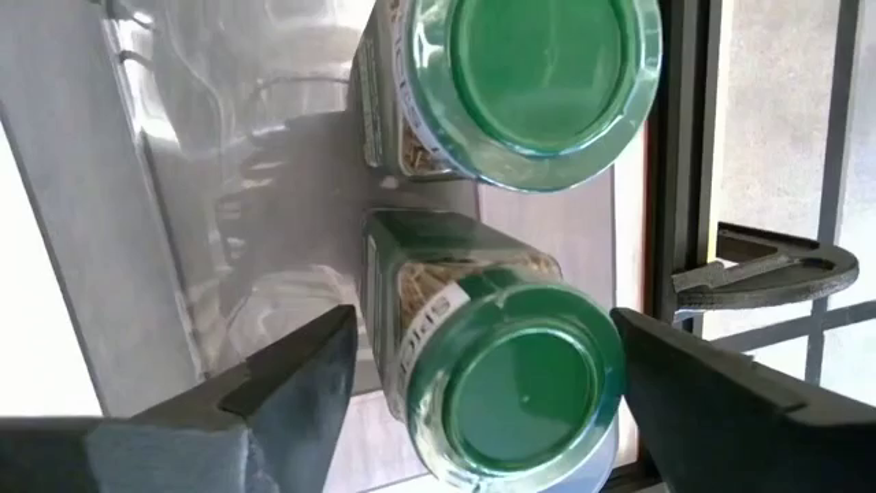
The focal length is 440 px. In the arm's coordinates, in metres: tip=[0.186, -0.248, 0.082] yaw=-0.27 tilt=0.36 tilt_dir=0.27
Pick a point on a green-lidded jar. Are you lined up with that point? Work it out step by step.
Green-lidded jar: at (497, 343)
Where the gripper would land: (486, 324)
Gap right in the picture ≈ -0.011 m (measured in the arm's xy plane; from this camera angle, the point appears right of the landing spot)
Gap up in the picture ≈ 0.008 m (measured in the arm's xy plane; from this camera angle, the point appears below the landing spot)
Picture right, in the arm's axes = (cos(yaw), sin(yaw)) = (cos(-0.27), sin(-0.27)) = (0.964, -0.267)
Picture up, in the arm's axes = (-sin(yaw), cos(yaw)) = (0.267, 0.964)
Move = gap right * picture right + gap up * picture up = -0.011 * (0.964, -0.267) + 0.008 * (0.267, 0.964) = (-0.008, 0.011) m
New position = tip + move = (0.186, -0.248) + (-0.008, 0.011) = (0.178, -0.237) m
Length of the move = sqrt((-0.008)^2 + 0.011^2) = 0.014 m
Lined up (within 0.02 m)? 0.014 < 0.02, so yes
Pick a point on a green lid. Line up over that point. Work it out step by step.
Green lid: at (537, 49)
Where the gripper would land: (486, 324)
Gap right in the picture ≈ -0.005 m (measured in the arm's xy plane; from this camera angle, the point appears right of the landing spot)
Gap up in the picture ≈ 0.057 m
Picture right, in the arm's axes = (cos(yaw), sin(yaw)) = (cos(-0.27), sin(-0.27)) = (0.964, -0.267)
Picture up, in the arm's axes = (-sin(yaw), cos(yaw)) = (0.267, 0.964)
Move = gap right * picture right + gap up * picture up = -0.005 * (0.964, -0.267) + 0.057 * (0.267, 0.964) = (0.010, 0.056) m
New position = tip + move = (0.186, -0.248) + (0.010, 0.056) = (0.196, -0.192) m
Length of the move = sqrt(0.010^2 + 0.056^2) = 0.057 m
Lined up already (within 0.02 m)? 0.057 >= 0.02, so no
